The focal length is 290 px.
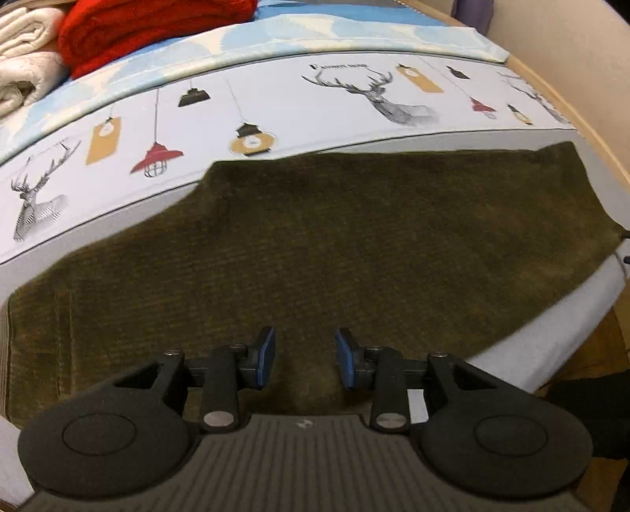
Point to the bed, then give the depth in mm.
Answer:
(551, 335), 247 mm

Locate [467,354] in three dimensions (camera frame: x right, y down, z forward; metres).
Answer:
(0.142, 0.083, 0.223)

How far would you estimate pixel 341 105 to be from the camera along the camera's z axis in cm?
42.1

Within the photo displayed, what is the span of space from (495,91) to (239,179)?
26.43 inches

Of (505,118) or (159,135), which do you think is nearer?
(159,135)

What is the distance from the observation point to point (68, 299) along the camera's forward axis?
21.3 centimetres

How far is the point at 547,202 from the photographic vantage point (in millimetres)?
335

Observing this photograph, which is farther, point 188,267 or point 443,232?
point 443,232

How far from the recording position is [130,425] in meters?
0.05

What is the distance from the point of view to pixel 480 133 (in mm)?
416

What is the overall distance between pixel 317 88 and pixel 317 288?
0.38 m

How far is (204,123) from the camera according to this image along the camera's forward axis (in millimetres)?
390

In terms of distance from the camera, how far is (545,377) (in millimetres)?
226

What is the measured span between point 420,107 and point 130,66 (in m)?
0.69

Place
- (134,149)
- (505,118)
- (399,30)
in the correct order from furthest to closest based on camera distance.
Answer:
(399,30)
(505,118)
(134,149)

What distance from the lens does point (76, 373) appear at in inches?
7.39

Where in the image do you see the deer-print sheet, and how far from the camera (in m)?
(275, 106), 0.412 m

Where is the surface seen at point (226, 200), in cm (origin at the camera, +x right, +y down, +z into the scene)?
(-8.1, -6.0, 28.2)

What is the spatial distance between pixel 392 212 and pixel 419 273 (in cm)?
7.4
